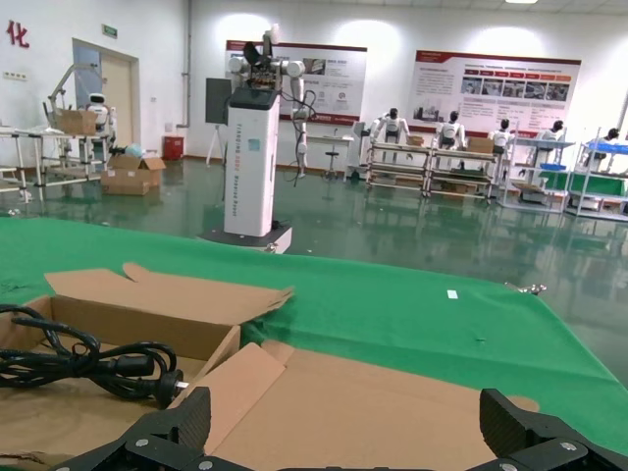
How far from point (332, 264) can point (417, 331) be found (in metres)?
0.268

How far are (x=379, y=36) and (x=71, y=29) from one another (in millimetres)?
4407

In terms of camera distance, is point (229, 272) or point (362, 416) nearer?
point (362, 416)

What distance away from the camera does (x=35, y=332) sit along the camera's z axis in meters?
0.449

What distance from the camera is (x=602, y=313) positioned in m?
2.578

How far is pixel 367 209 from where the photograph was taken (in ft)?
15.842

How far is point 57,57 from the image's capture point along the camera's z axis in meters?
4.810

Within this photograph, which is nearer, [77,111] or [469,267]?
[469,267]

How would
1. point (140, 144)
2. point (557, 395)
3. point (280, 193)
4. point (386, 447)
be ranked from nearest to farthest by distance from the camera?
point (386, 447)
point (557, 395)
point (280, 193)
point (140, 144)

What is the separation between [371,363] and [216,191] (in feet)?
16.198

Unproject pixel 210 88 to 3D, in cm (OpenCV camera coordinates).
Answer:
(-174.2, -246.0, 631.6)

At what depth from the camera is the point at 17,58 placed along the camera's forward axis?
14.425 feet

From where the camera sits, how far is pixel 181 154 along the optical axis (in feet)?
22.872

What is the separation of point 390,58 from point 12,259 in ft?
21.488

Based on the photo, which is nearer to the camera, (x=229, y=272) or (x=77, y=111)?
(x=229, y=272)

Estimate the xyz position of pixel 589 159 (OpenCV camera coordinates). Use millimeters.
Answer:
(3671, -1054, 5109)

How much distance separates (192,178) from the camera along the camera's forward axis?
581.0 centimetres

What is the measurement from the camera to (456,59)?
6.093 m

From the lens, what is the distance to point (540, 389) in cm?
45.7

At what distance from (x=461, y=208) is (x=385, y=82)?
2547 millimetres

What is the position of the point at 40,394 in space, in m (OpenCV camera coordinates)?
(-0.271, 0.155, 0.374)

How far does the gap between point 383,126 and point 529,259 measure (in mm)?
3332

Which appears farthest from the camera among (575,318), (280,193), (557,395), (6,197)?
(280,193)
